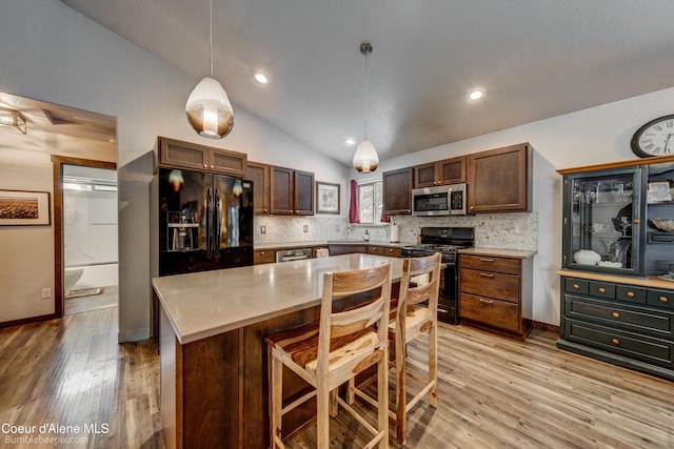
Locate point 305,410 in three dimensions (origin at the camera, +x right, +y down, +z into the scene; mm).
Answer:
(-195, 1171, 1567)

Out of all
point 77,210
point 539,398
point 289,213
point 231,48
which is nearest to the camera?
point 539,398

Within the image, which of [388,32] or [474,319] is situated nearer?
[388,32]

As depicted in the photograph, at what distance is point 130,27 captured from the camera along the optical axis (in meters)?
2.71

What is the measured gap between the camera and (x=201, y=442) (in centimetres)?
113

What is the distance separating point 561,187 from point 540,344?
5.84ft

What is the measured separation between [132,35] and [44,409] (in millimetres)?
3602

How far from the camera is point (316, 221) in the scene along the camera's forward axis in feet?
16.1

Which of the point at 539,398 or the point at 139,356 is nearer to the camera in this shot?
the point at 539,398

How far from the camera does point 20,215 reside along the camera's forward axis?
10.2 ft

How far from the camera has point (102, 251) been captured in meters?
5.82

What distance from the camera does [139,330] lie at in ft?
9.57

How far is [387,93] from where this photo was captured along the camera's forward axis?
2.87 metres

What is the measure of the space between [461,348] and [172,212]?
335 cm

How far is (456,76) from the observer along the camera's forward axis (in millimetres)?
2457

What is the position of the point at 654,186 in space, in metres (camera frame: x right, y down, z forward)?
(2.89, -0.35, 2.27)

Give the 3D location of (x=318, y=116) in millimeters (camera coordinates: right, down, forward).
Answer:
(-267, -1569, 3611)

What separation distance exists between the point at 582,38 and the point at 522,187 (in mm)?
1431

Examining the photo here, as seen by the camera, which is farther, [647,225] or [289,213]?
[289,213]

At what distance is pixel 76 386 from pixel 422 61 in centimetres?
408

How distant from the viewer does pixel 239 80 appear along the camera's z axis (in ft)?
10.3

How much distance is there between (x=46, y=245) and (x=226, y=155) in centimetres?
267

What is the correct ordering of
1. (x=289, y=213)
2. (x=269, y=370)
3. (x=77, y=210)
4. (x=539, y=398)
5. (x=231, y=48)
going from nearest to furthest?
(x=269, y=370)
(x=539, y=398)
(x=231, y=48)
(x=289, y=213)
(x=77, y=210)
